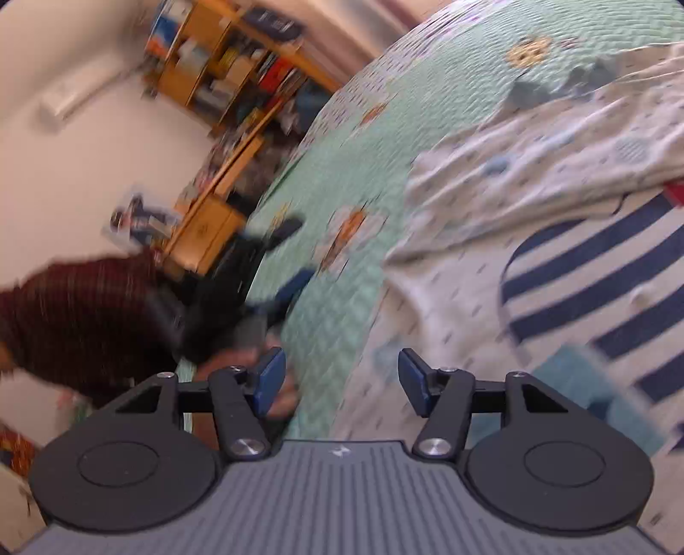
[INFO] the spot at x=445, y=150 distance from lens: 272 millimetres
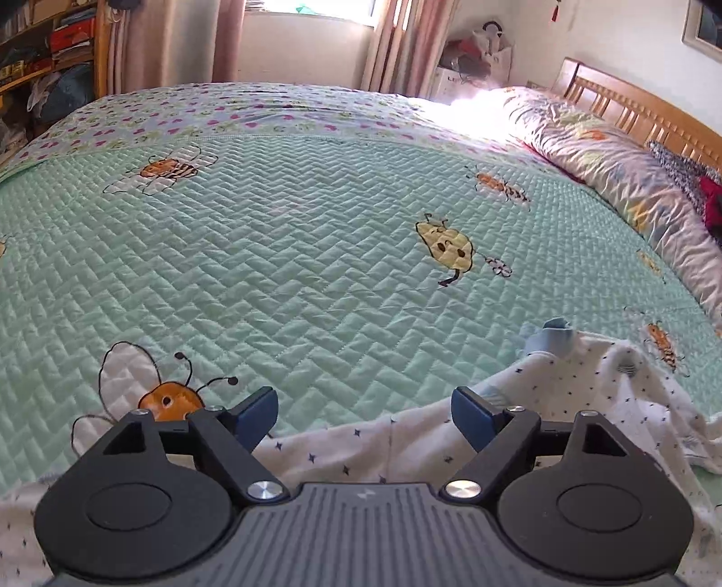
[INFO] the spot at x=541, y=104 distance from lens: 1016 millimetres
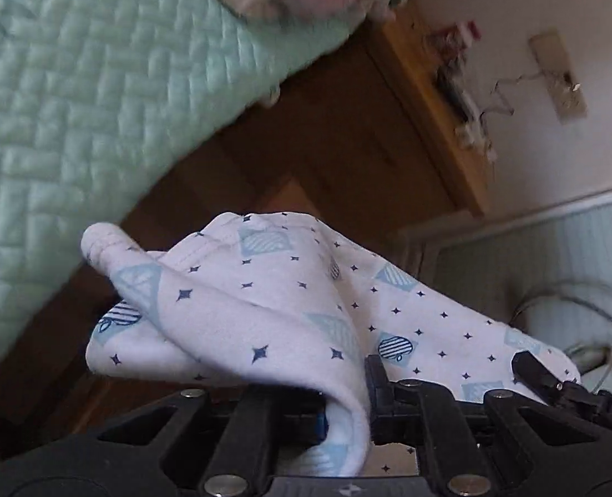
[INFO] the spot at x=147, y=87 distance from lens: 228 millimetres
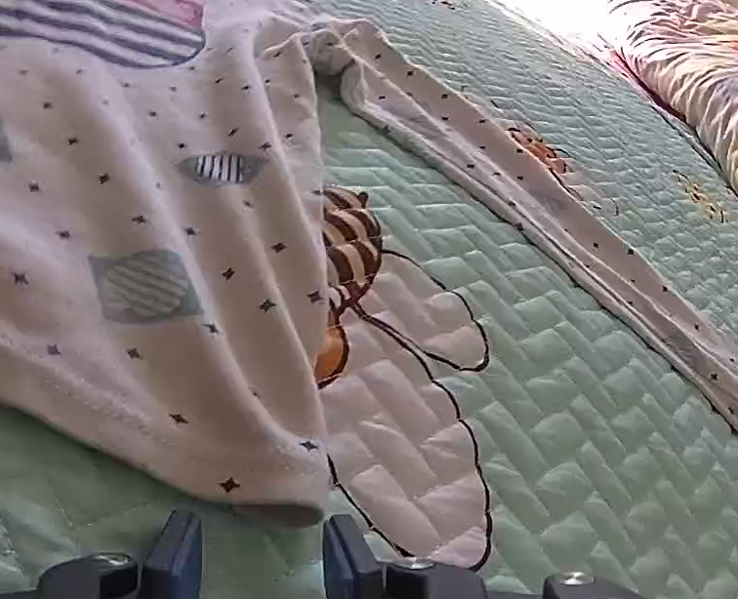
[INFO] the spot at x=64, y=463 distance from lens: 149 millimetres
